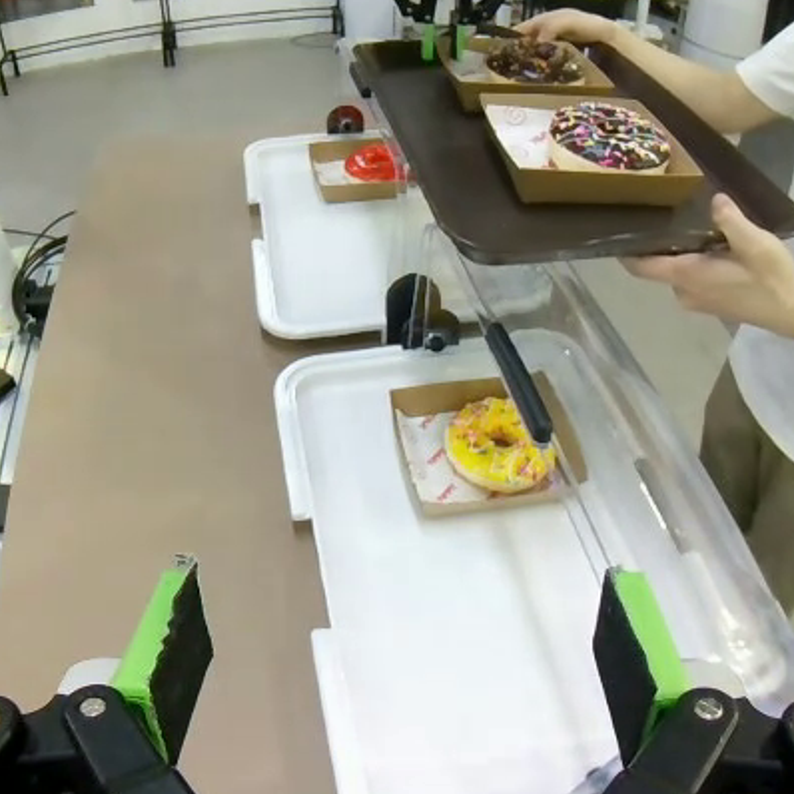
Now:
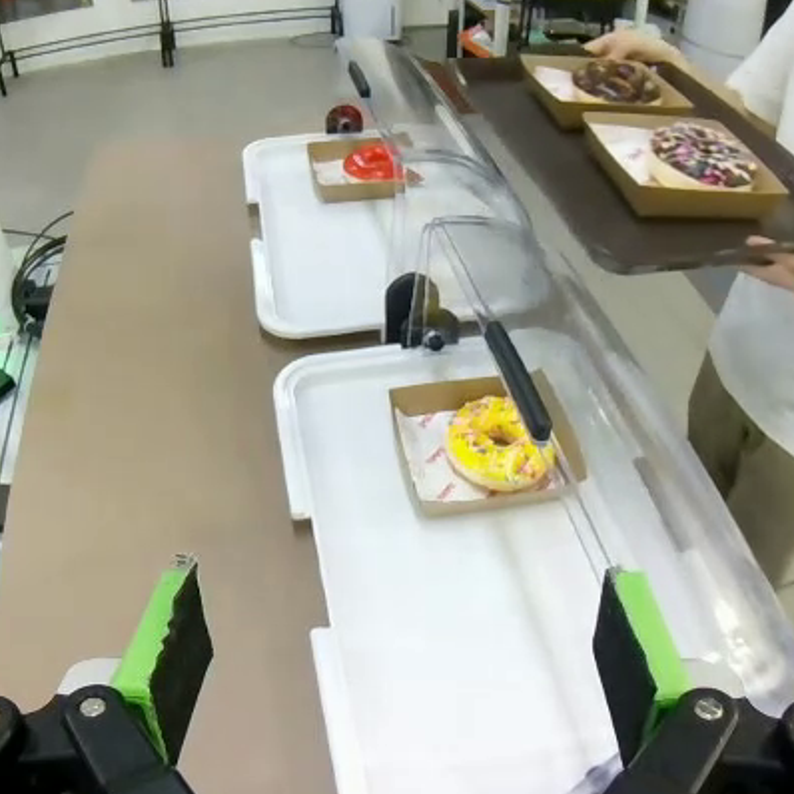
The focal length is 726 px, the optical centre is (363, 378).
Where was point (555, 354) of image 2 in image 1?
[556, 355]
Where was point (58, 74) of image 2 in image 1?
[60, 74]
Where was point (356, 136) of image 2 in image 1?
[357, 137]
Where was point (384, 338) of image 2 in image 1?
[385, 338]
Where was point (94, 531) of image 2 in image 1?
[95, 532]
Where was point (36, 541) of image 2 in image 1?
[37, 542]
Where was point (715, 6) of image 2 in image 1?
[716, 7]
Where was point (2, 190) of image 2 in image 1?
[4, 190]
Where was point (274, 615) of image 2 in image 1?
[274, 616]
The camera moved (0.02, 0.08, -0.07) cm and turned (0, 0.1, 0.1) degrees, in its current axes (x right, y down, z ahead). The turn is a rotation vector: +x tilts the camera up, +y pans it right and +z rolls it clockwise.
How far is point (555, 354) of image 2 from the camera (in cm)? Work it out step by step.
In image 1: (556, 355)
Lens distortion: small
With the camera's turn undone = (556, 355) rotated by (0, -0.1, -0.1) degrees = (555, 355)
Disparity in y = 355 - 354 = 1 px, too small to triangulate
Depth: about 52.8 cm
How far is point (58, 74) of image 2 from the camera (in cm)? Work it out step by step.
In image 1: (60, 74)
Lens distortion: too large to triangulate
Depth: about 378.9 cm
